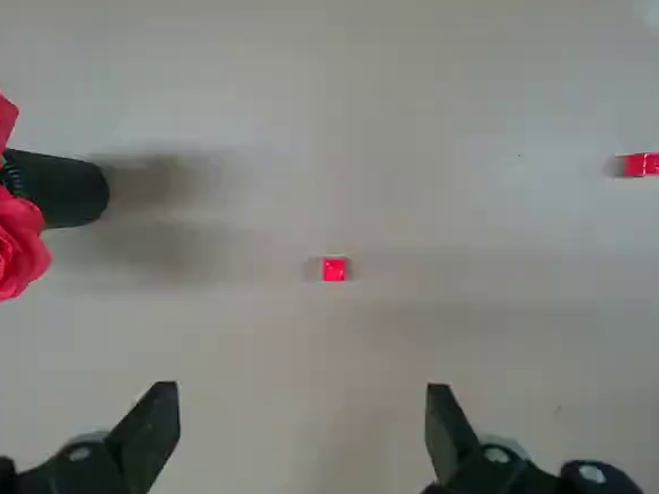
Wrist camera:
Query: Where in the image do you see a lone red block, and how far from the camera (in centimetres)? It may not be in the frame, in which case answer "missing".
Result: (335, 270), 63.1 cm
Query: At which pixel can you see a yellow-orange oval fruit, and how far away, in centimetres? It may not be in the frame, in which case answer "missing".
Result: missing
